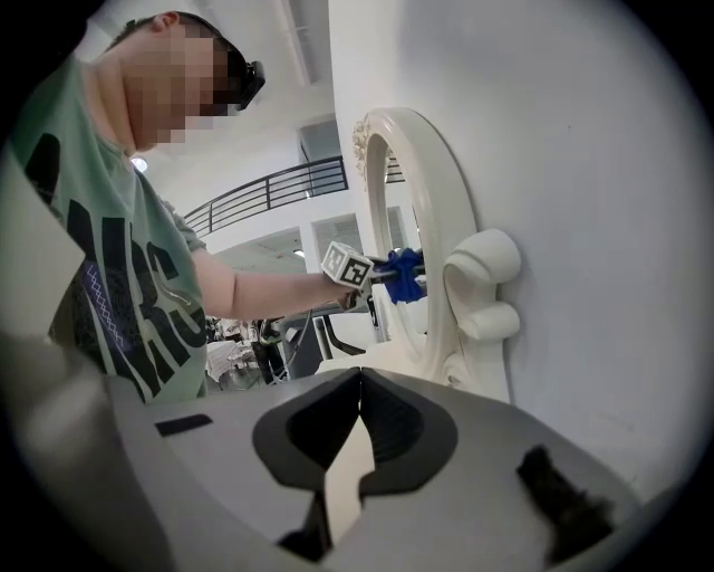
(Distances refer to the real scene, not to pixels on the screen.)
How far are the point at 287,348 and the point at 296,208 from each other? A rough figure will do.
2.5 metres

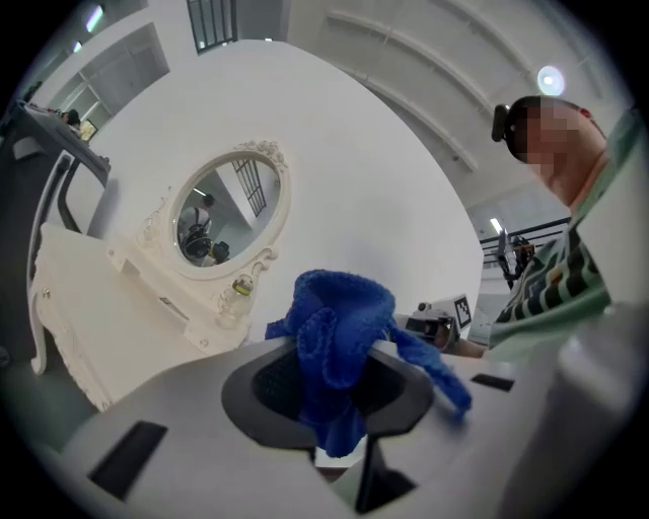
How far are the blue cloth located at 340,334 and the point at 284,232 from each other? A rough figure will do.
0.6 metres

